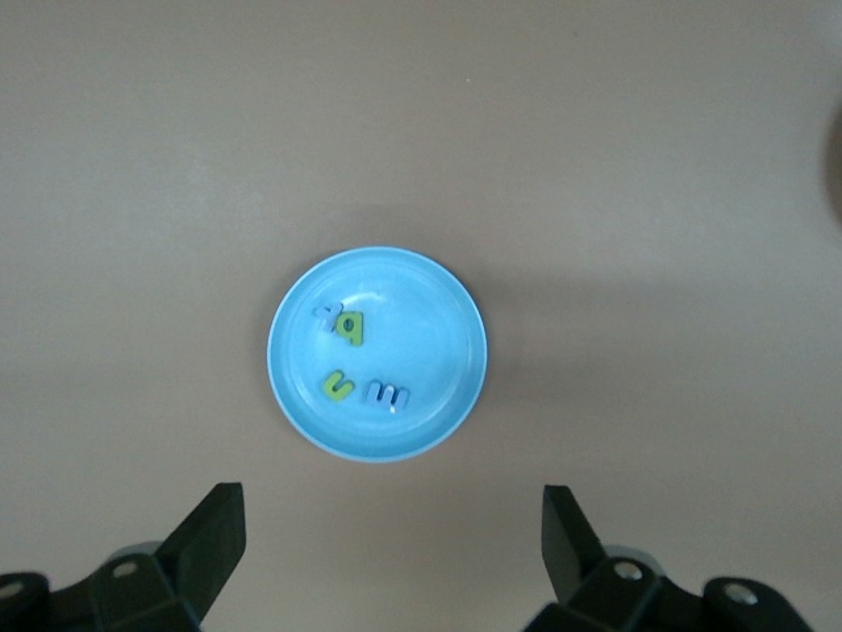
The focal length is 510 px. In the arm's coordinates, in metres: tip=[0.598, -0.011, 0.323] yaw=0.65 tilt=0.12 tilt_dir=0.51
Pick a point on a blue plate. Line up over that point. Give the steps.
Blue plate: pixel (378, 349)
Where the gripper would land: (375, 352)
Offset right in the picture ~ 0.003 m
Offset up in the picture ~ 0.002 m
Picture right, in the arm's axes = (cos(yaw), sin(yaw)) = (cos(0.65), sin(0.65)) = (0.796, 0.605)
Picture up, in the arm's axes = (-sin(yaw), cos(yaw)) = (-0.605, 0.796)
Move = offset right * picture right + offset up * picture up = 0.003 * (0.796, 0.605) + 0.002 * (-0.605, 0.796) = (0.001, 0.003) m
Target = tip + move = (0.598, -0.011) + (0.001, 0.003) = (0.599, -0.008) m
Length of the move = sqrt(0.001**2 + 0.003**2) = 0.003 m
Lined up already (within 0.02 m)? 0.003 < 0.02, so yes
